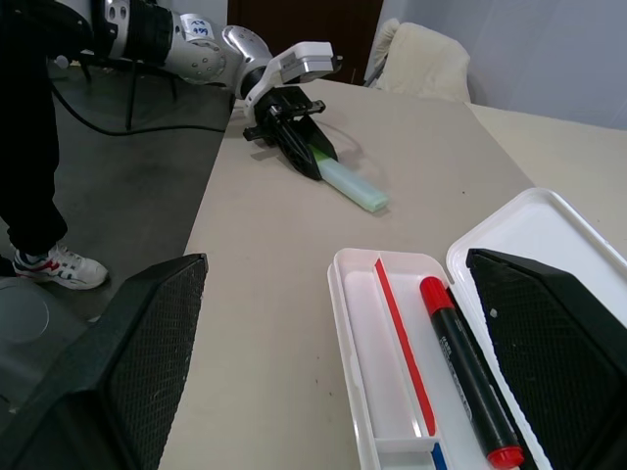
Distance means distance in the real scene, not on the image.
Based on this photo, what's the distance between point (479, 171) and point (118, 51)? Around 40.1 centimeters
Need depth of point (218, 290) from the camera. Around 26.8 centimeters
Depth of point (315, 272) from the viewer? Around 29.6 centimeters
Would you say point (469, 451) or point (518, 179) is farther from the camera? Point (518, 179)
